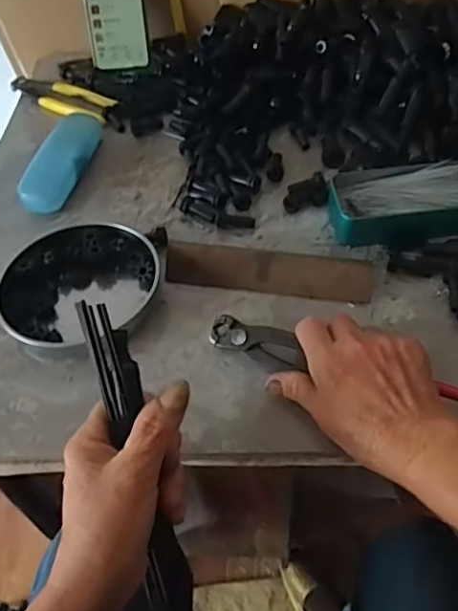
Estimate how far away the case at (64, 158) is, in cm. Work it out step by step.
Edges: (88, 115), (30, 212)
Physical size ≈ 12.3 cm
Apparent size = √((88 - 30)² + (212 - 115)²) = 113 px
Focal length ≈ 560 px
Distance = focal length · physical size / apparent size = 560 · 12.3 / 113 = 61.0 cm
